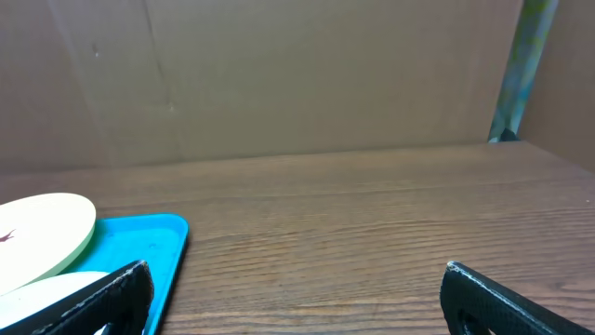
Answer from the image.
how far ahead along the gripper direction is the turquoise tray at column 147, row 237
In centimeters, please. A rough figure will do. Leave out the unit. -> 25
Relative to my fingertips, how far to the side is the turquoise tray in centimeters? A rough figure will do. -> left: 20
